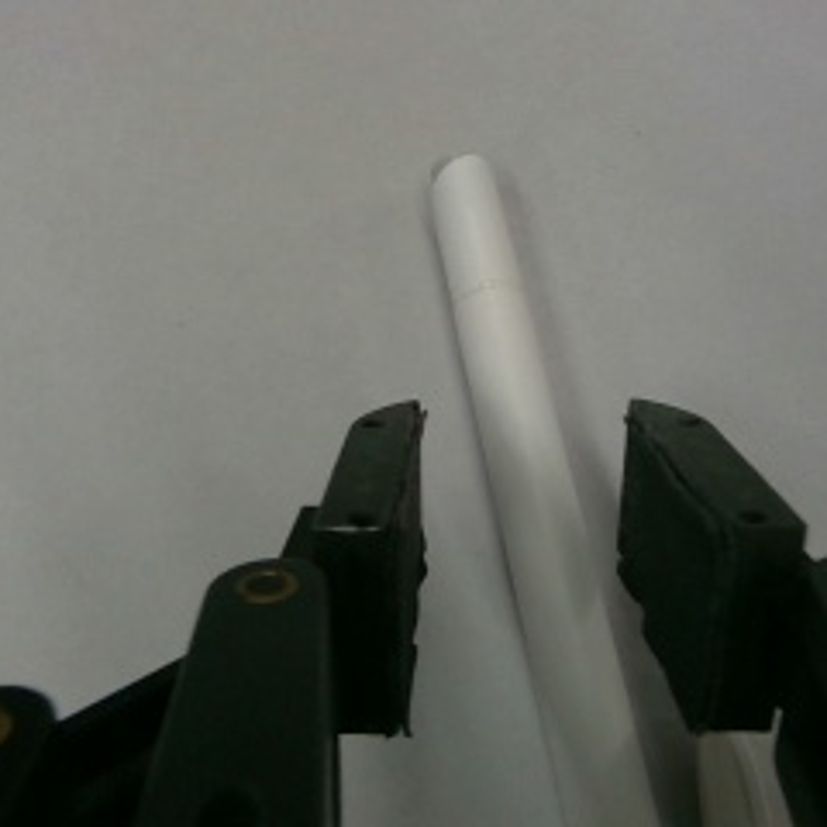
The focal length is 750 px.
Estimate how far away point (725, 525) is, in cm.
7.0
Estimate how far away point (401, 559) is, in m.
0.07
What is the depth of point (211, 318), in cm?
14.0
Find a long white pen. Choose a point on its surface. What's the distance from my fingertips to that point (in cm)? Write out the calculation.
Where the fingertips would meet: at (519, 456), depth ≈ 11.2 cm
Long white pen: at (597, 752), depth ≈ 10.3 cm
Ahead = object depth - fingertip depth = 10.3 - 11.2 = -0.9 cm
Right of the fingertips ≈ 1.0 cm
Down from the fingertips ≈ 4.0 cm
Total distance = √(ahead² + right² + down²) = √((-0.9)² + 1.0² + 4.0²) = 4.2 cm
